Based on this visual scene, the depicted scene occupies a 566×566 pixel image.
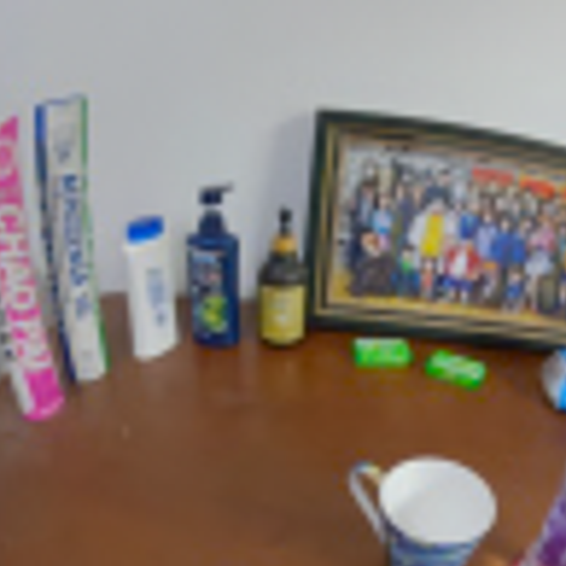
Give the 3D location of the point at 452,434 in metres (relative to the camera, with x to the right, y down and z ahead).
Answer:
(0.207, 0.184, 0.585)

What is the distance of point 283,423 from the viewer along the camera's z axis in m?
0.608

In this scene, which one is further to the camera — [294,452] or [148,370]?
[148,370]

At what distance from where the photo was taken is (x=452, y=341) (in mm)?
779

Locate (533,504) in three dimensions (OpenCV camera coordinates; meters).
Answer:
(0.274, 0.238, 0.473)

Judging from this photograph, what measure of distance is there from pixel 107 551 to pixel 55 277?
1.137ft

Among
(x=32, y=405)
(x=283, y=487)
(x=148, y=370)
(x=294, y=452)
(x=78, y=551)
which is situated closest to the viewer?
(x=78, y=551)

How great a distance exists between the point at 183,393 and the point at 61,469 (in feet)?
0.643

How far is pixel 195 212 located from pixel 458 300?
1.501ft

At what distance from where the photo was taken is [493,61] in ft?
2.320

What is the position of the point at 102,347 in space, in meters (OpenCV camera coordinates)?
(-0.258, 0.078, 0.688)

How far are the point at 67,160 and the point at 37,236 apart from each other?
1.293ft

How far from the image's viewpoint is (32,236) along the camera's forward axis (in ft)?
2.978

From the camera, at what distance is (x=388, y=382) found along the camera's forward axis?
689mm

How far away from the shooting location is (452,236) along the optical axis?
75.2cm

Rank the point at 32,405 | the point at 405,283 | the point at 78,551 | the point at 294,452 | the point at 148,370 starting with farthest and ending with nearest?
the point at 405,283 > the point at 148,370 > the point at 32,405 > the point at 294,452 > the point at 78,551

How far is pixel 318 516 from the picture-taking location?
472 millimetres

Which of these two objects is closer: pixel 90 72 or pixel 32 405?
pixel 32 405

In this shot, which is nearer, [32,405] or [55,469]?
[55,469]

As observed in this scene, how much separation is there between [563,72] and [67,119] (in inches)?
28.36

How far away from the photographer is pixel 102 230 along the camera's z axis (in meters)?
0.891

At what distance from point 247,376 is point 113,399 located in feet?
0.621

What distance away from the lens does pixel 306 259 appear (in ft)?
2.566
